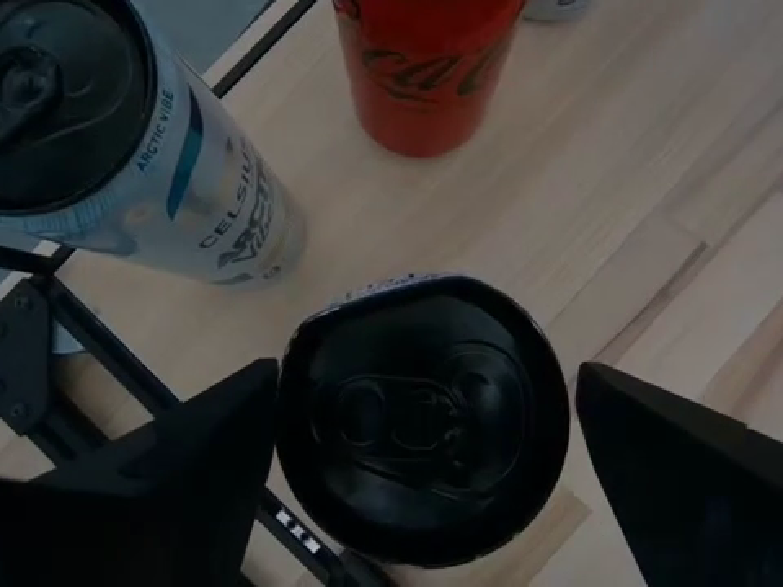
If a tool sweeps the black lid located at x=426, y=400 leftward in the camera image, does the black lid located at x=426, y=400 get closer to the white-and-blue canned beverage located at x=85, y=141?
yes
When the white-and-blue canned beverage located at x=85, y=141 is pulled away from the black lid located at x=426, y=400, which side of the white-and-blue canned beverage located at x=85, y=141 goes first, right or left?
left
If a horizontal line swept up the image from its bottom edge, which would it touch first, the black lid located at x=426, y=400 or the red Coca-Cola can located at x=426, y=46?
the black lid
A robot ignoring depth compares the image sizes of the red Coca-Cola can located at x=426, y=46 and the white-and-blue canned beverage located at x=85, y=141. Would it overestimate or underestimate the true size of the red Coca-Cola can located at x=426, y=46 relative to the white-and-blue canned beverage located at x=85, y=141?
underestimate
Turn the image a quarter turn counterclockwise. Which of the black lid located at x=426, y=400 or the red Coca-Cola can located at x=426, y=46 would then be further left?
the red Coca-Cola can
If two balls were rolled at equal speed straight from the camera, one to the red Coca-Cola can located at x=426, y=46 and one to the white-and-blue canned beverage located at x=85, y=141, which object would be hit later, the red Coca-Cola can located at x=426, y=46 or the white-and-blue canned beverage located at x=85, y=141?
the red Coca-Cola can
